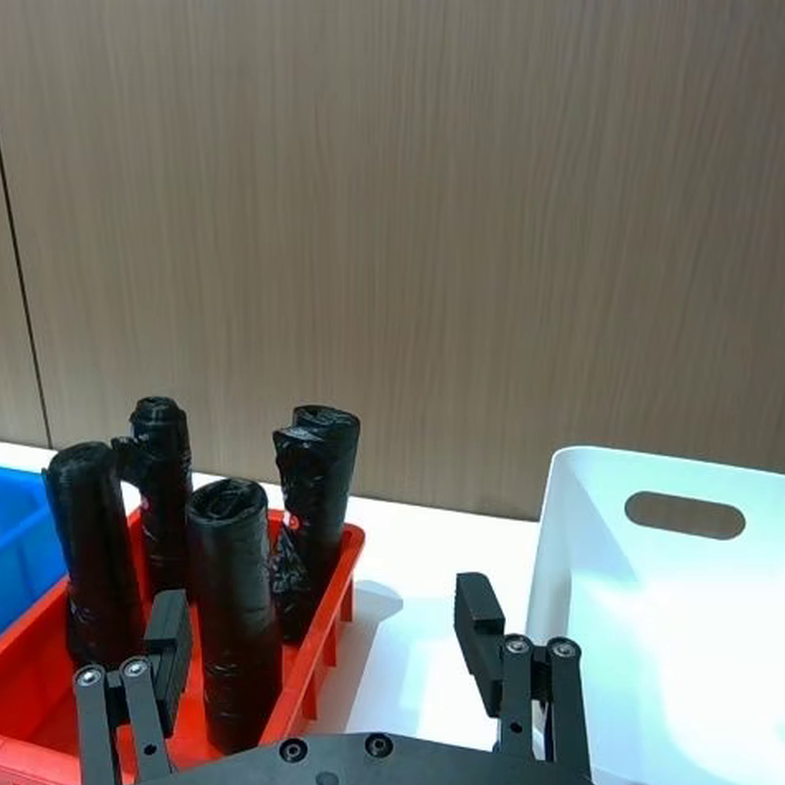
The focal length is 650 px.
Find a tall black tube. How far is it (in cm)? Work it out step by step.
Location: (228, 508)
Endpoints: (200, 618), (273, 612)
Size in pixels = √((273 − 200)² + (618 − 612)²) = 73 px
Real size ≈ 3.8 cm
Depth = focal length × real size ÷ size in pixels = 650 × 3.8 ÷ 73 = 33.8 cm
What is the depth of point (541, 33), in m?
0.47
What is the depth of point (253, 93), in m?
0.55
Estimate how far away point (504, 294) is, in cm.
54.1
